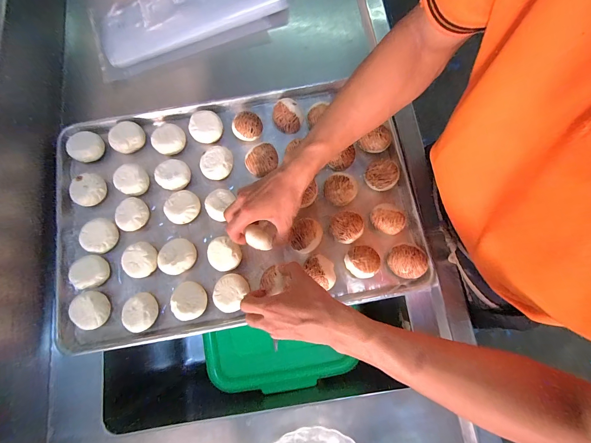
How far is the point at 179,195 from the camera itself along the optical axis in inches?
19.16

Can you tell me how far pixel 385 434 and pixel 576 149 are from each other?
0.449 m

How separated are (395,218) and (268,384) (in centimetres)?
35.9

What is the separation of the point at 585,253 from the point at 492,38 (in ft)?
0.647

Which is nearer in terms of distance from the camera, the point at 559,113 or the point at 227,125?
the point at 559,113

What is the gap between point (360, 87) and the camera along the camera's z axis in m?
0.350

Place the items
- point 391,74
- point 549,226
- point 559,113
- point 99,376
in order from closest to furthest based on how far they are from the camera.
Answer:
point 559,113 < point 549,226 < point 391,74 < point 99,376

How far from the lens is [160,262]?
0.453 m

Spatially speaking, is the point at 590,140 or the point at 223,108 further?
the point at 223,108

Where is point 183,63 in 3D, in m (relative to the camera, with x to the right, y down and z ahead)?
(-0.229, -0.322, 0.579)

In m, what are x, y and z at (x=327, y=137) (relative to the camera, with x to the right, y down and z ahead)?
(0.042, -0.109, 0.367)

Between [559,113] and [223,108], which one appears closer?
[559,113]

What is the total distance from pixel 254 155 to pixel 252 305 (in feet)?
0.831

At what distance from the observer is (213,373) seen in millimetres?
498

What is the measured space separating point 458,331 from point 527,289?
184mm

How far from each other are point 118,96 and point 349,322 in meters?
0.609

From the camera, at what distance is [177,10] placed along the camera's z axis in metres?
0.594

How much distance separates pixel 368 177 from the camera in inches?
19.39

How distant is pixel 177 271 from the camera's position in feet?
1.514

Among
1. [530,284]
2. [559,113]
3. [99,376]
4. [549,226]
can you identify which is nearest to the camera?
[559,113]

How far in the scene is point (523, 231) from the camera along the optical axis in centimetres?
27.4

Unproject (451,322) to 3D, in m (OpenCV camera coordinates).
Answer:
(0.249, 0.161, 0.453)

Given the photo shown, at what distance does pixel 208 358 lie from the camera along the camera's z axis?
514 mm
